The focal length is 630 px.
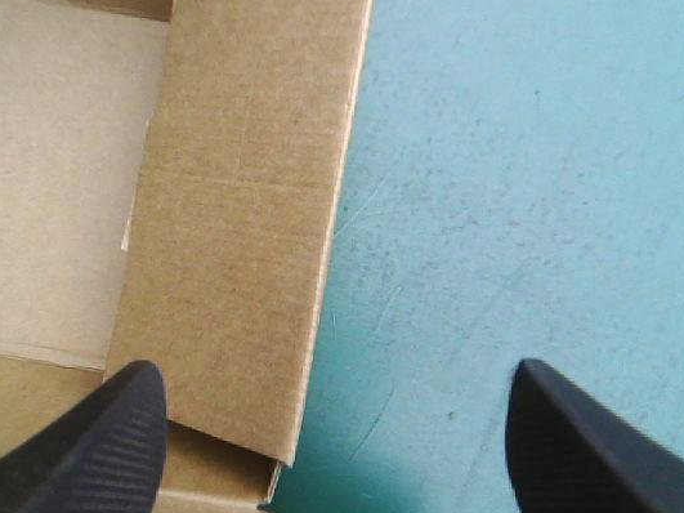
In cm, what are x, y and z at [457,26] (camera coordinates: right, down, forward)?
(6.1, -12.2, 33.6)

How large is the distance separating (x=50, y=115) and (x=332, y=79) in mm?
181

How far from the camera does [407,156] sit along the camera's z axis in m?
0.33

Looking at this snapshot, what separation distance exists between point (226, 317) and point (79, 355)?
132 millimetres

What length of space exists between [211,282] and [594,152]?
0.726 ft

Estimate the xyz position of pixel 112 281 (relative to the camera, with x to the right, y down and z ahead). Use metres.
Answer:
(-0.114, 0.012, 0.315)

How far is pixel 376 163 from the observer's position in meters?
0.33

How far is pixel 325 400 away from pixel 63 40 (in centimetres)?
22.5

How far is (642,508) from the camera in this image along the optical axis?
76mm

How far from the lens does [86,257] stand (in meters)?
0.32

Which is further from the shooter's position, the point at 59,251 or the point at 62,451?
the point at 59,251

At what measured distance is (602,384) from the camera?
331mm

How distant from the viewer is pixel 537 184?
33.5 cm

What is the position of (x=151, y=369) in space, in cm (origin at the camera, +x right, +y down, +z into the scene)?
(-3.4, 2.0, 11.4)

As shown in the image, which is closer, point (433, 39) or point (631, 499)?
point (631, 499)

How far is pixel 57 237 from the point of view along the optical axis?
31.4 cm

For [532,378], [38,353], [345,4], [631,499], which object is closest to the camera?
[631,499]

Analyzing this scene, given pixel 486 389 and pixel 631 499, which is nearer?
pixel 631 499

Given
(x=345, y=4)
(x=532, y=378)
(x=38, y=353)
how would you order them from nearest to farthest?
(x=532, y=378) < (x=345, y=4) < (x=38, y=353)

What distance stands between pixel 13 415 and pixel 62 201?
0.12 m

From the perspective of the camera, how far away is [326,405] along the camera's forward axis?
0.32m

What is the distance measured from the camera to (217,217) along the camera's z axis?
226 millimetres

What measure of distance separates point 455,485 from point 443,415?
0.111 feet
